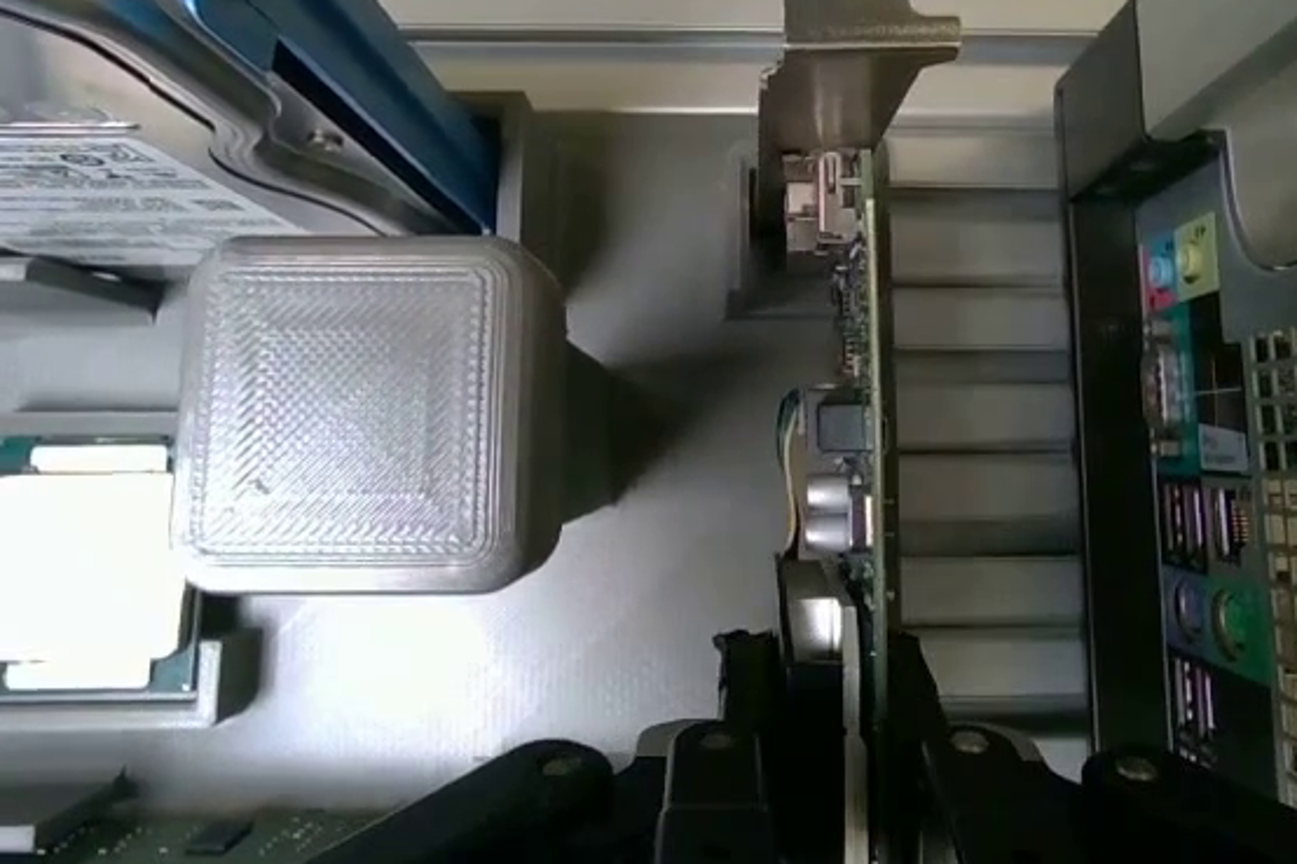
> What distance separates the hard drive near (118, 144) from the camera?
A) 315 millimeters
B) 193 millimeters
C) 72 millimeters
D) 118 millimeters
D
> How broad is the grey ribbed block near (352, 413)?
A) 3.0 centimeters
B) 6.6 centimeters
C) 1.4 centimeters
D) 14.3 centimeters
A
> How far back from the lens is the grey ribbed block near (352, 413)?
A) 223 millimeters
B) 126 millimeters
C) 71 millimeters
C
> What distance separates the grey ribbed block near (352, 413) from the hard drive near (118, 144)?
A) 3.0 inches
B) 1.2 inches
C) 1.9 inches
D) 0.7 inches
A
